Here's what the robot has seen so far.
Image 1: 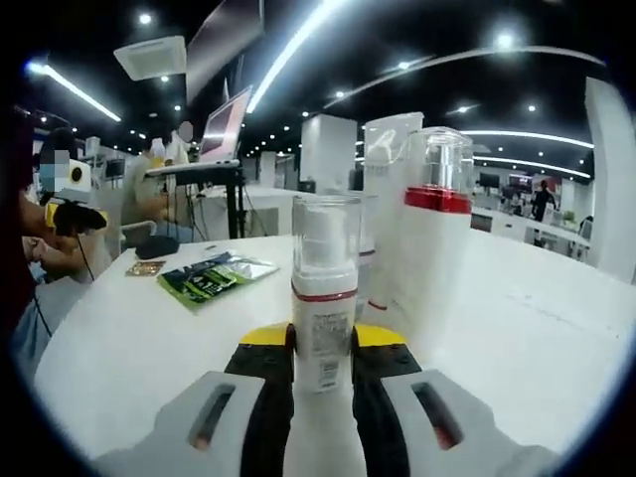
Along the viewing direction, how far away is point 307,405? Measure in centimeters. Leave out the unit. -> 10
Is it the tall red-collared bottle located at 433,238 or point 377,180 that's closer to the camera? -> tall red-collared bottle located at 433,238
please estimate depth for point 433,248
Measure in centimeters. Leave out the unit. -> 11
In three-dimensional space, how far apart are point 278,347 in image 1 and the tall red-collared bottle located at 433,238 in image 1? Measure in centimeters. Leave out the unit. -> 10
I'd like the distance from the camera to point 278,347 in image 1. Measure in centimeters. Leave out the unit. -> 8
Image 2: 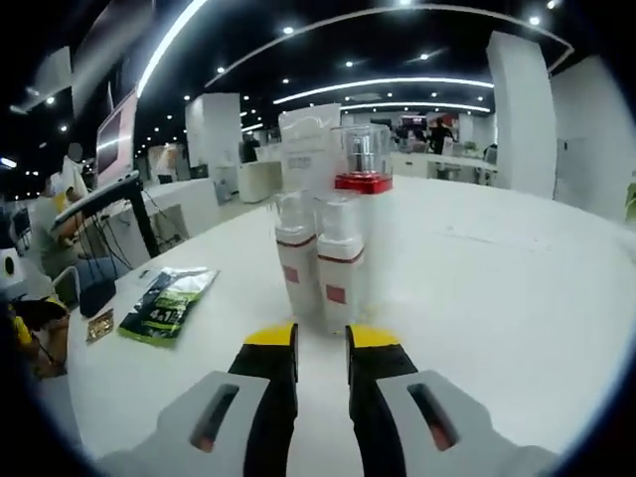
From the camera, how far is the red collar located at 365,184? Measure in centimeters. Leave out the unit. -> 14
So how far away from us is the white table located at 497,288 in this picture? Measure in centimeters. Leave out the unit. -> 18
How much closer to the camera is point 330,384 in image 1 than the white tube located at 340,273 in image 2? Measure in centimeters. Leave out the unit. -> 4
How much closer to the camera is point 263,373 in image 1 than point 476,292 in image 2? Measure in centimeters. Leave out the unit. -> 12
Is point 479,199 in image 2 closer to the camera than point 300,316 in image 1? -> no
